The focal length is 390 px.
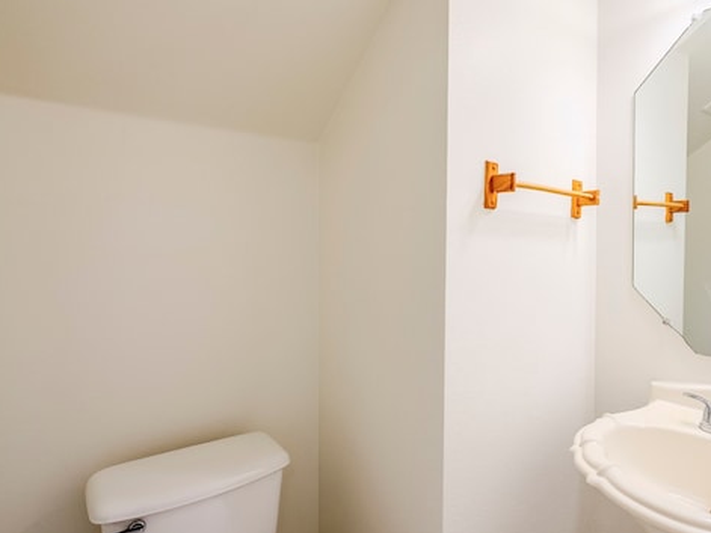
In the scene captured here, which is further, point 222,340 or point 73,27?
point 222,340

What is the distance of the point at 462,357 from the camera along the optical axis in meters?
0.93

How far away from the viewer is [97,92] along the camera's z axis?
122 centimetres

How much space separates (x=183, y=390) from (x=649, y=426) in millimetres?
1391

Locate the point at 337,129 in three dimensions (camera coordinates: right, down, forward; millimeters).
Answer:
(-57, -498, 1407)

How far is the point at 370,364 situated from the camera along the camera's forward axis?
4.02ft

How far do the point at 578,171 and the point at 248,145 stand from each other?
1.14 m

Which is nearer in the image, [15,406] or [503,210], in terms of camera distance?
[503,210]

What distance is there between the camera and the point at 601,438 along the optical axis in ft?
2.75

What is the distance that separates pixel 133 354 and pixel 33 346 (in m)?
0.24

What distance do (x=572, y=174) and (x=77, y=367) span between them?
1.61 meters

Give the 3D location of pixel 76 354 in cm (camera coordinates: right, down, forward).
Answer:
(-81, 25, 128)

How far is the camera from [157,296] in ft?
4.48

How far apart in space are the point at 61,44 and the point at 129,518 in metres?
1.21

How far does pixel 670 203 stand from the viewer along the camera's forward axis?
1.01 metres

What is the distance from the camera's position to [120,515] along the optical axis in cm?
104

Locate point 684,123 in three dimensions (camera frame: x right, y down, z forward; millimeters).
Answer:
(940, -409, 987)

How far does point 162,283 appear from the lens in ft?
4.49

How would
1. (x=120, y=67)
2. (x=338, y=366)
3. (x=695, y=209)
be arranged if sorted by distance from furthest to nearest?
(x=338, y=366) > (x=120, y=67) > (x=695, y=209)

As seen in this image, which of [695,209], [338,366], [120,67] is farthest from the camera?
[338,366]

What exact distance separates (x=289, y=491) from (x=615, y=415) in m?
1.20

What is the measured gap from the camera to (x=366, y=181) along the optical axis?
4.04ft

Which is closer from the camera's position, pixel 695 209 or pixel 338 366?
pixel 695 209
